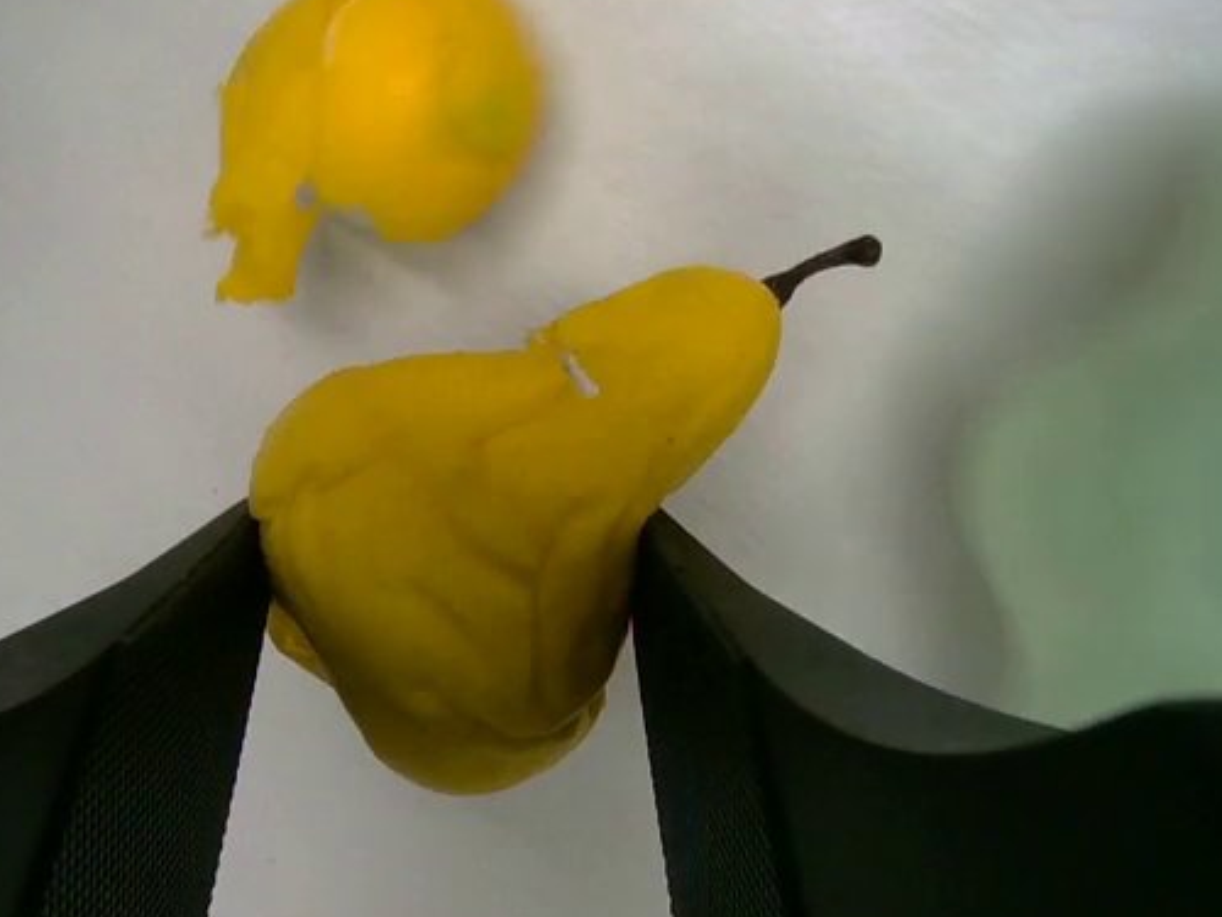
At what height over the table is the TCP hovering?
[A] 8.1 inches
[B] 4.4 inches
B
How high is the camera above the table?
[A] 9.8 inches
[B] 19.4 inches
A
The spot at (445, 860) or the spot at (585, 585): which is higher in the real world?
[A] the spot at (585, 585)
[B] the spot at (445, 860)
A
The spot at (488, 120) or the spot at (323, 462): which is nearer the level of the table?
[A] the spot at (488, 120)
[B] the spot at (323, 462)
A
